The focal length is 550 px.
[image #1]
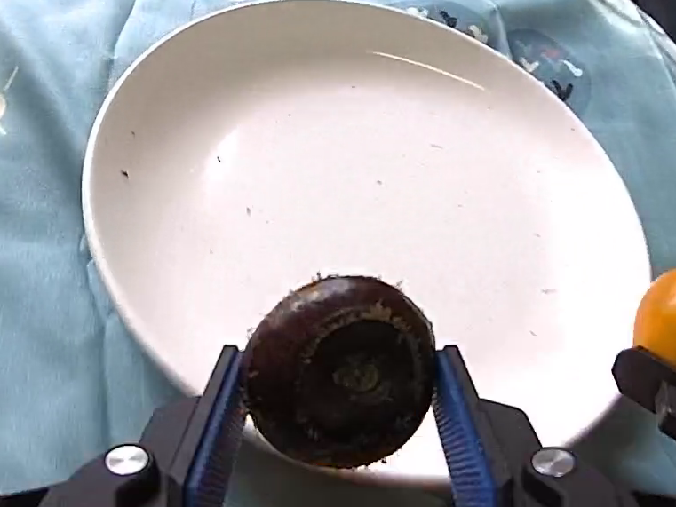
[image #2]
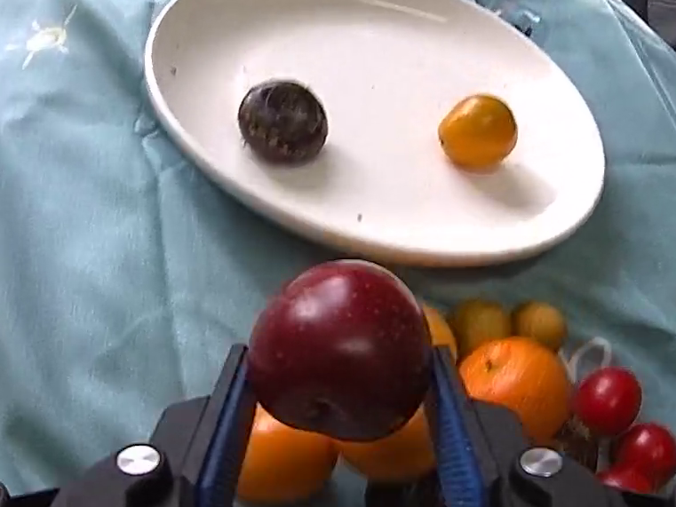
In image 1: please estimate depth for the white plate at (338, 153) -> About 10.2 inches.
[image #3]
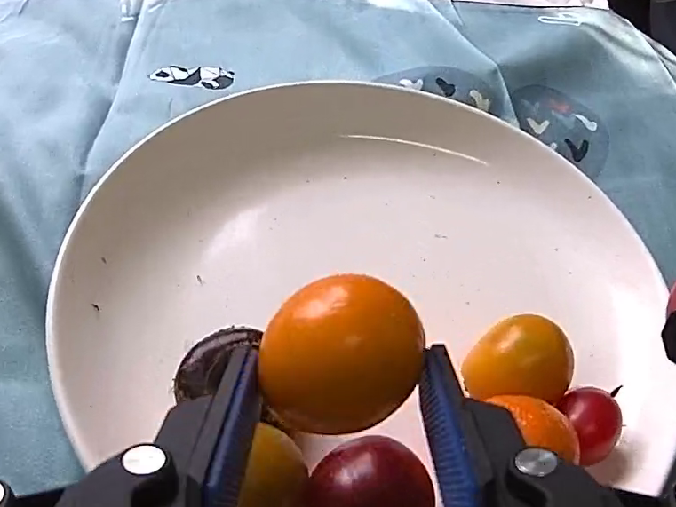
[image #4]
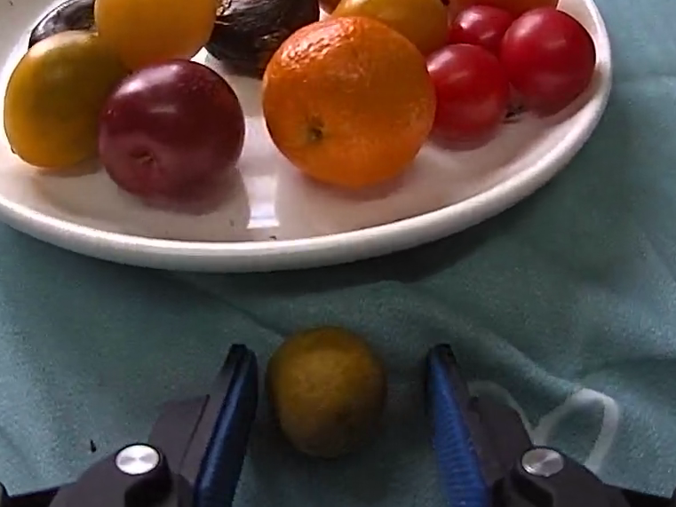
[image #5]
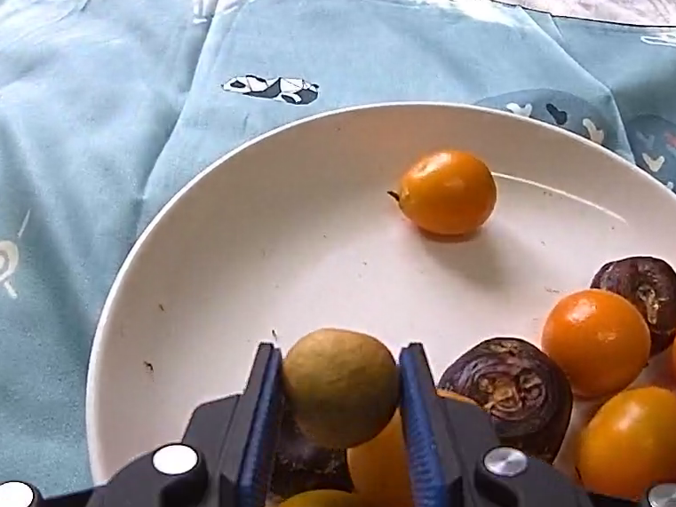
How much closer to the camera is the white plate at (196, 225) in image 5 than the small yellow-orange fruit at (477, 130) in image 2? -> 2.9 inches.
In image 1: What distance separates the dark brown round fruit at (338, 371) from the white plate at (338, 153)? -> About 6.5 inches.
